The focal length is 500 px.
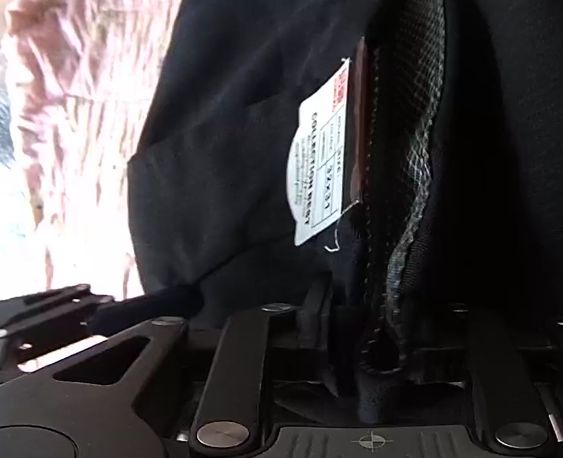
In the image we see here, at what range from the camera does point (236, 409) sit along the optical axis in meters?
0.069

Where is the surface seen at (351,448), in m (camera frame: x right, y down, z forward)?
(0.008, 0.027, 0.059)

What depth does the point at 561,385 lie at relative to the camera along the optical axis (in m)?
0.073

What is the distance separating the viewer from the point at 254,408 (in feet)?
0.225

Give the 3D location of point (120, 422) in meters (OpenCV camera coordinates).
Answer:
(-0.023, 0.027, 0.065)

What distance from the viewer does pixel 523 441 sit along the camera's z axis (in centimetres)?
5.5

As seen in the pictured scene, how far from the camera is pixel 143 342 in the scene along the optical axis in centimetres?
9.1

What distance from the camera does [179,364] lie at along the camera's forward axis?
87 mm

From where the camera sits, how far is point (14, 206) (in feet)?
2.522

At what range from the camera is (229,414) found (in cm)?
6.8

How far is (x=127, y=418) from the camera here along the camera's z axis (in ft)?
0.217

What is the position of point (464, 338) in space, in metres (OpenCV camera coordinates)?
(0.033, 0.021, 0.088)
